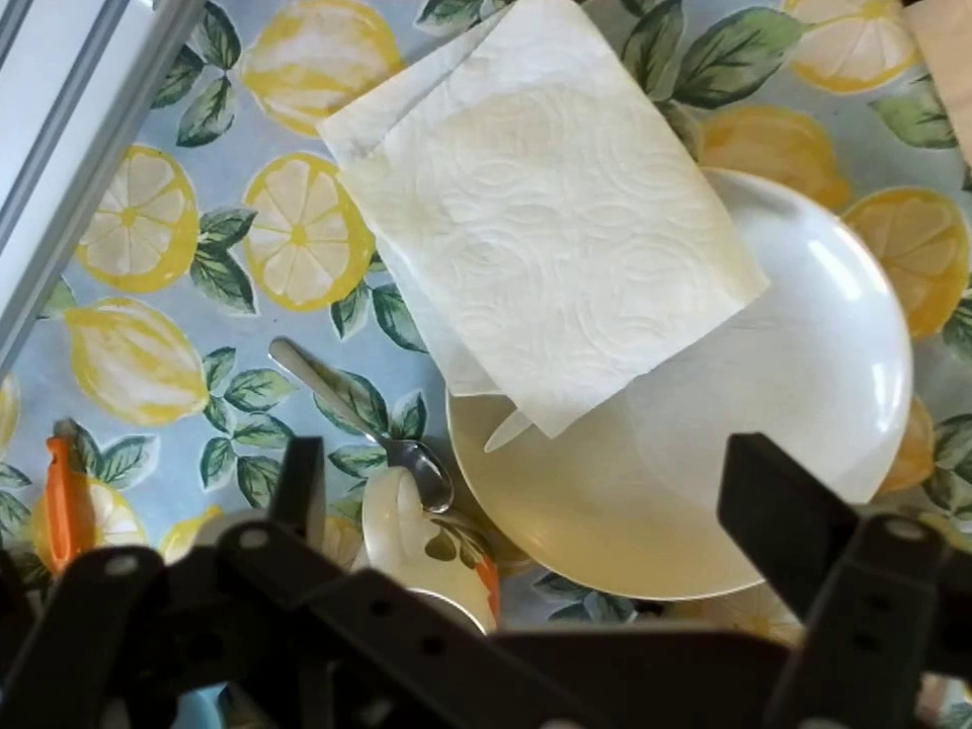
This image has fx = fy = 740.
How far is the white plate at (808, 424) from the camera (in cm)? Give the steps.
Actual size ≈ 21.3 cm
Edge pixels: (528, 554), (874, 262)
Size in the image = √((874 − 528)² + (554 − 262)²) = 453 px
Distance = focal length × actual size ÷ size in the image = 740 × 21.3 ÷ 453 = 34.8 cm
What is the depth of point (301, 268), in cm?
40.2
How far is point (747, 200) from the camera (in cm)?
33.9
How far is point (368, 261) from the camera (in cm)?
39.5
